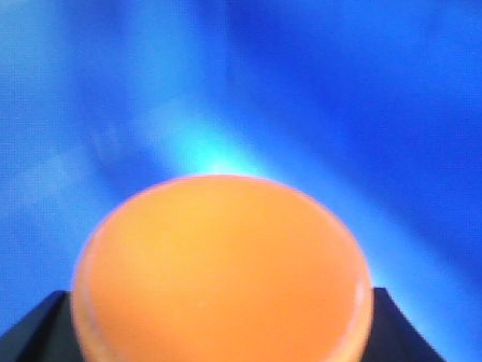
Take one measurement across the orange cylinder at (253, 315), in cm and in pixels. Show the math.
Actual span ≈ 4.5 cm
Endpoints: (72, 315), (372, 315)
Span in the image = 372 − 72 = 300 px
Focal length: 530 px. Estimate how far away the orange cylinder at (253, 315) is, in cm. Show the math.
Depth = focal length × actual span ÷ span in the image = 530 × 4.5 ÷ 300 = 8.0 cm
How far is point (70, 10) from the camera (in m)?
0.341
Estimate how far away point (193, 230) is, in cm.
9.0
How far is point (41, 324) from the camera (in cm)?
9.2
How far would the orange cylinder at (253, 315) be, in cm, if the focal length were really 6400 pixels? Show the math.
Depth = focal length × actual span ÷ span in the image = 6400 × 4.5 ÷ 300 = 96.0 cm
